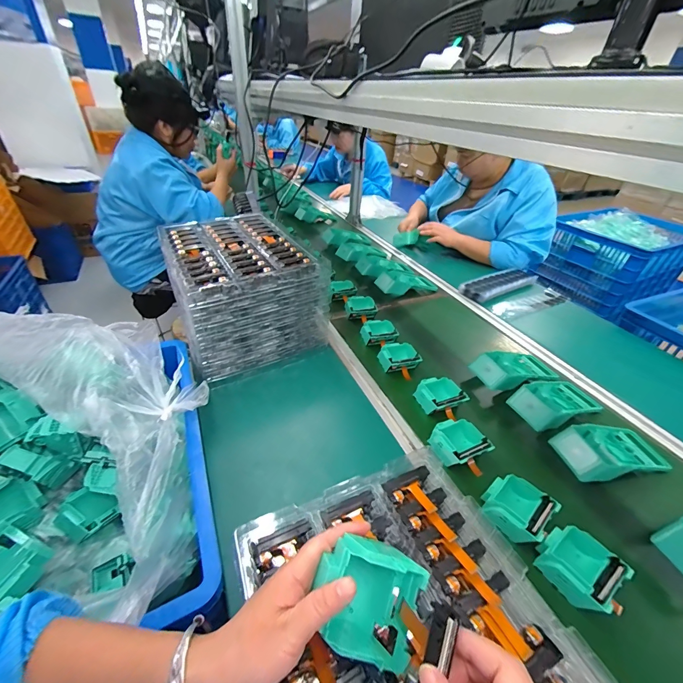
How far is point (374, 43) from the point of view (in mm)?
881

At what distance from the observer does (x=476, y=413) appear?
0.641 metres

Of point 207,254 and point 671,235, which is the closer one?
point 207,254

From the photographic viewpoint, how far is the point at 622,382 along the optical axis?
0.943m

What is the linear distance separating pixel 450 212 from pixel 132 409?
1.264 meters

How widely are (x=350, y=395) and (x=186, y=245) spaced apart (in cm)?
48.1

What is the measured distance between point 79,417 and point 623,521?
0.819 meters

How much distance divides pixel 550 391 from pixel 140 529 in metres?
0.730

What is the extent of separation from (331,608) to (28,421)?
0.525 metres

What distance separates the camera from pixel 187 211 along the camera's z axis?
49.31 inches

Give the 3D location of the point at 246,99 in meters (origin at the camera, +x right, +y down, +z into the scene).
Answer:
(-0.324, -0.826, 1.110)

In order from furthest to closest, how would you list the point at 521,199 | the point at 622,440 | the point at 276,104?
the point at 521,199
the point at 276,104
the point at 622,440

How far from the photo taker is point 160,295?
58.53 inches

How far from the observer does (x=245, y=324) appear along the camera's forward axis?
0.617m

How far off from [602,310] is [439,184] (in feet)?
3.446

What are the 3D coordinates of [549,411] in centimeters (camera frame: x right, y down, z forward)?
(37.4, 12.7, 58.6)

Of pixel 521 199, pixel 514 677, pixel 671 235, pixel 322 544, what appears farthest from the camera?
pixel 671 235

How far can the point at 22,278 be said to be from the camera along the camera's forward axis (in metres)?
1.719

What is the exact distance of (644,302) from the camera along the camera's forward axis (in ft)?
3.418

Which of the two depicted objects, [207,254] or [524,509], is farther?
[207,254]

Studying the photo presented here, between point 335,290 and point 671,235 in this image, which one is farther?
point 671,235

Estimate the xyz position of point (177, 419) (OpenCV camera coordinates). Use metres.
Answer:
(-0.275, 0.131, 0.547)

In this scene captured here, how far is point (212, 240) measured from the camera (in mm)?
740
